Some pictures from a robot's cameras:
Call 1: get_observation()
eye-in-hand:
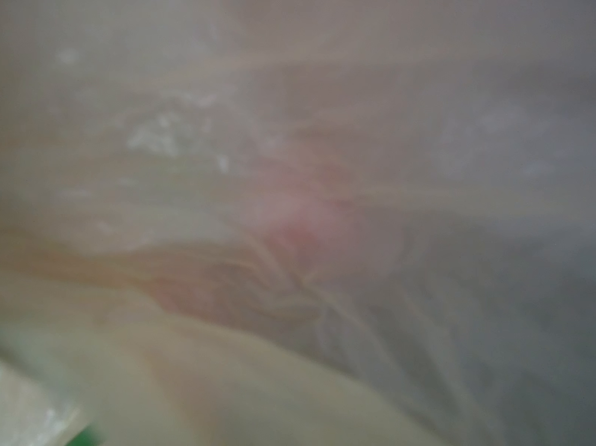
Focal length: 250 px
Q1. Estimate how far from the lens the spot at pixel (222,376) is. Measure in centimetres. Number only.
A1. 15.4

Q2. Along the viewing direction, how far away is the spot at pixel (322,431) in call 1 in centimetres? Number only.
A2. 6.1

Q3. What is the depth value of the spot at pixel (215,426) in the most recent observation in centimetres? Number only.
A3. 6.0

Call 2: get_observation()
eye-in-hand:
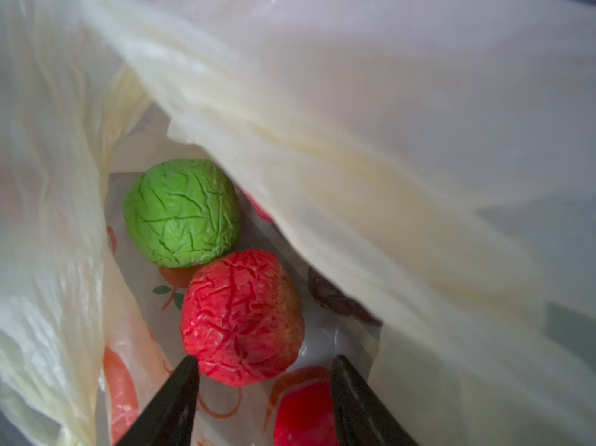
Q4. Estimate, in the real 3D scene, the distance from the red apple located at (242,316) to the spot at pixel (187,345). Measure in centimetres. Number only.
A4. 2.9

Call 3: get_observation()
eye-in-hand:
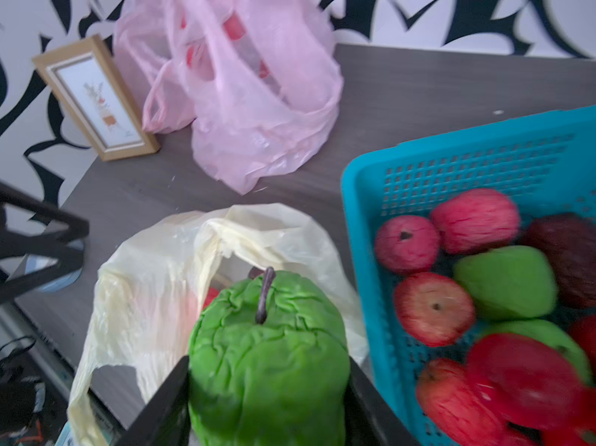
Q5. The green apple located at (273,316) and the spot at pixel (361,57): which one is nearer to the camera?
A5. green apple located at (273,316)

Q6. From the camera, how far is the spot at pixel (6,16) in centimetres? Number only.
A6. 40.1

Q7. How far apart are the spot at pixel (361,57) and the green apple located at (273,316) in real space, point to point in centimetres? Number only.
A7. 52.1

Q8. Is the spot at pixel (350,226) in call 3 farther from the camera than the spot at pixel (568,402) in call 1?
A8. yep

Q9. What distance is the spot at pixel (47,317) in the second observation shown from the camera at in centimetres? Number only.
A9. 8.2

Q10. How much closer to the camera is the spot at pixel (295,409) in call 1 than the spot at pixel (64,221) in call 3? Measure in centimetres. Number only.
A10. 5.0

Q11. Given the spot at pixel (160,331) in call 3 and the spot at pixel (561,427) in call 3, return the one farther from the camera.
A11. spot at pixel (160,331) in call 3

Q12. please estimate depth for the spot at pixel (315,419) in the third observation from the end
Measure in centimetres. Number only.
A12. 6.4

